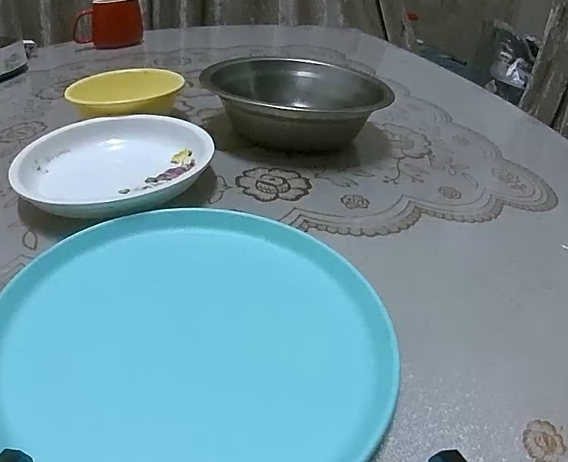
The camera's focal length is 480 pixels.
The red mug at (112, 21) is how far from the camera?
Approximately 700 mm.

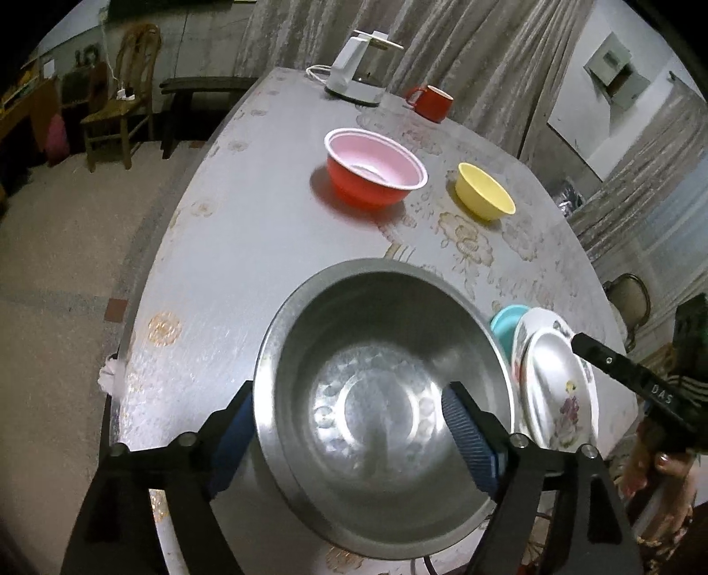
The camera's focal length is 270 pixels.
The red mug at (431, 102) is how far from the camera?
Approximately 524 mm.

